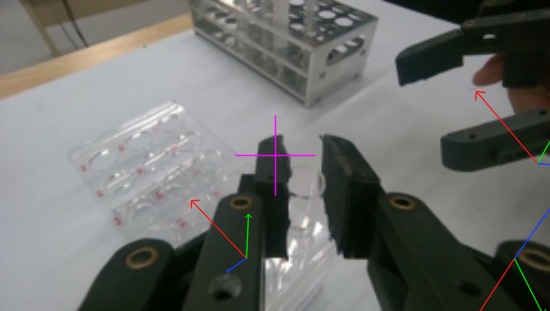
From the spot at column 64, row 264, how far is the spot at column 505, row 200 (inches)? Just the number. 14
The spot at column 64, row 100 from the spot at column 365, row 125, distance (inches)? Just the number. 13
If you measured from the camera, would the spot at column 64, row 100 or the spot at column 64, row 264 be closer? spot at column 64, row 264
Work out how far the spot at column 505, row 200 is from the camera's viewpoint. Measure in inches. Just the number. 9
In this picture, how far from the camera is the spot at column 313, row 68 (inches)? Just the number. 11
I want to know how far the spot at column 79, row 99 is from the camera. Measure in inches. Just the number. 13
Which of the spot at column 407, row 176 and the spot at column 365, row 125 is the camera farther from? spot at column 365, row 125
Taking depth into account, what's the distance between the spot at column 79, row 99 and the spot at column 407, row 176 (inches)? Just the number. 14
